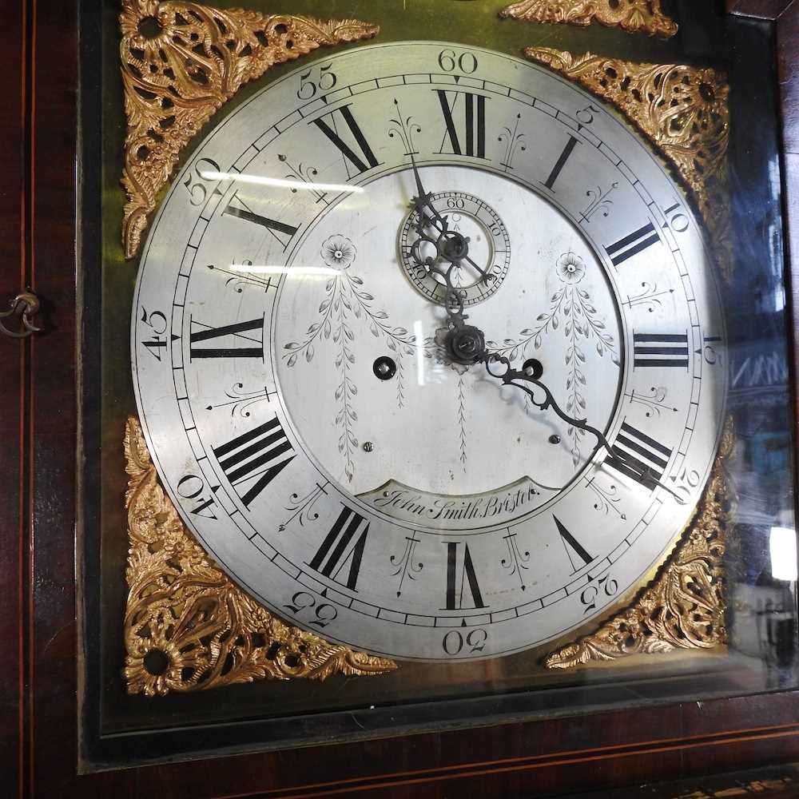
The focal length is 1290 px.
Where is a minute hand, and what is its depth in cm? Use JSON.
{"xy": [579, 423], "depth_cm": 65.2}
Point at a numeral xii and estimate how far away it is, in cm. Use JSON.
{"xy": [469, 126], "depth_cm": 65.0}
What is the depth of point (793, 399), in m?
0.690
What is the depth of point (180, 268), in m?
0.608
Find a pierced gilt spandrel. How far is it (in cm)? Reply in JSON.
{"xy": [203, 607], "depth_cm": 60.0}
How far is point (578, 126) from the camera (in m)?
0.668
